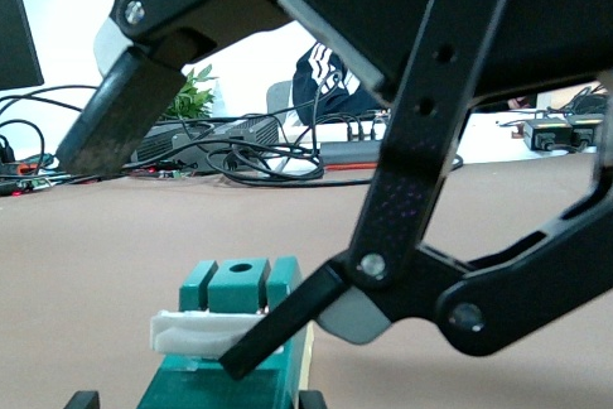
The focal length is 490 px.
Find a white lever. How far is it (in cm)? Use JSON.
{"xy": [196, 331], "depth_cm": 14.1}
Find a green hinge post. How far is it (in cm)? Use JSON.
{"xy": [240, 284], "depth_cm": 17.1}
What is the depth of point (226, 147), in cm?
67.0
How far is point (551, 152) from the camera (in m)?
0.60
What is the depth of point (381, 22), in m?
0.10
